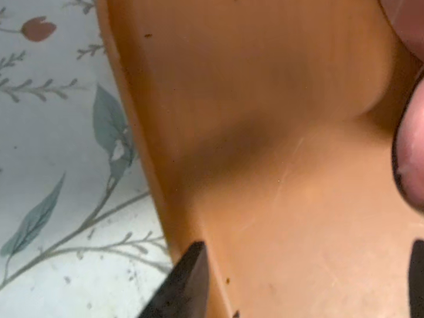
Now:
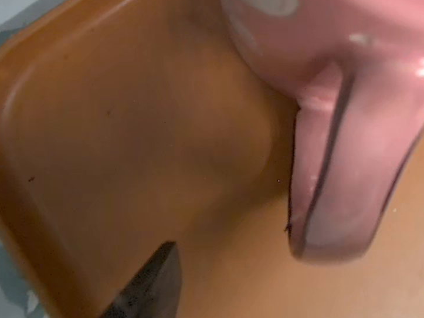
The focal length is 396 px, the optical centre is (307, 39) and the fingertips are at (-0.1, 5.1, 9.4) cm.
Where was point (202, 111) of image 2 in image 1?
[324, 33]
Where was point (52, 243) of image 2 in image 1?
[154, 105]
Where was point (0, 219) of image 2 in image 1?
[120, 64]
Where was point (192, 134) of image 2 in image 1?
[308, 52]
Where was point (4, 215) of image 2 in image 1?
[124, 62]
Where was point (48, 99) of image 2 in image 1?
out of view
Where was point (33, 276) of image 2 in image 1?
[139, 132]
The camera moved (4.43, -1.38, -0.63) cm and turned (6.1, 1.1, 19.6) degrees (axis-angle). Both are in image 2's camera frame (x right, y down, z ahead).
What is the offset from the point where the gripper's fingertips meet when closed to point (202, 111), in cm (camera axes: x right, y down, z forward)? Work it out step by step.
In image 1: (324, 33)
Lens distortion: small
Corrected for the turn = (324, 33) rotated by (-6.1, -1.1, -19.6) degrees = (321, 70)
Disparity in x = 321 - 202 = 119 px
Pixels from centre = 321 - 307 = 14 px
Depth = (focal length * move right - pixels from centre * move ahead) / disparity = (396 * 4.43 - 14 * (-0.63)) / 119 = (1754.28 - (-8.82)) / 119 = 1763.1 / 119 = 14.8 cm
Right of the camera ~ -3.9 cm
Down from the camera ~ 2.5 cm
Offset = (right, down, depth) - fingertips = (-3.9, 2.5, 14.8) - (-0.1, 5.1, 9.4) = (-3.8, -2.6, 5.4) cm
If I closed now, would that point be between the fingertips? no
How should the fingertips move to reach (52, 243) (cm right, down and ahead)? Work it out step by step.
In image 1: (154, 105)
Lens distortion: small
Corrected for the turn = (154, 105) rotated by (-6.1, -1.1, -19.6) degrees = (180, 200)
Disparity in x = 180 - 52 = 128 px
Pixels from centre = 180 - 307 = -127 px
Depth = (focal length * move right - pixels from centre * move ahead) / disparity = (396 * 4.43 - (-127) * (-0.63)) / 128 = (1754.28 - 80.01) / 128 = 1674.27 / 128 = 13.1 cm
Right of the camera ~ -8.5 cm
Down from the camera ~ 6.3 cm
Offset = (right, down, depth) - fingertips = (-8.5, 6.3, 13.1) - (-0.1, 5.1, 9.4) = (-8.4, 1.2, 3.7) cm
If I closed now, would that point be between the fingertips? no
